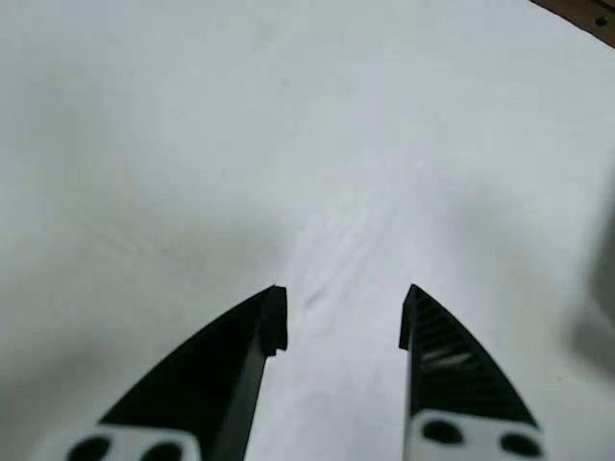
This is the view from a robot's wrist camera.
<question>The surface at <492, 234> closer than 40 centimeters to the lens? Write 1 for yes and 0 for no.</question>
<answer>1</answer>
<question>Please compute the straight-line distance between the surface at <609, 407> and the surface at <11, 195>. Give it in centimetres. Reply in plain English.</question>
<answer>Best guess: 28.3 centimeters.</answer>
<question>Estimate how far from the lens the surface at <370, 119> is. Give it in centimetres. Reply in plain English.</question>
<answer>Around 24.1 centimeters.</answer>
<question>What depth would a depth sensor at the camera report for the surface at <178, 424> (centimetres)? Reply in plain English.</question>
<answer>It's 7.9 centimeters away.</answer>
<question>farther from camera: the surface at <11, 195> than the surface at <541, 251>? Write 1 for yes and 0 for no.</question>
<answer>0</answer>
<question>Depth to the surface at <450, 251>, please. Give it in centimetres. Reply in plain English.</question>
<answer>It's about 21.6 centimeters away.</answer>
